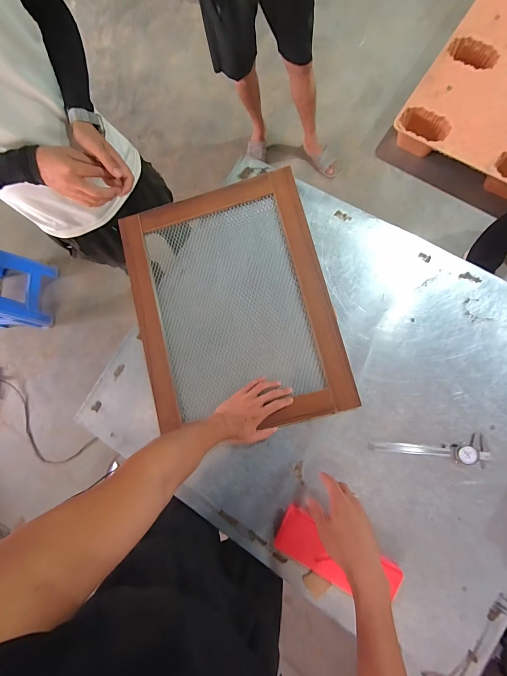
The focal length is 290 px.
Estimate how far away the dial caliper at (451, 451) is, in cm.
62.0
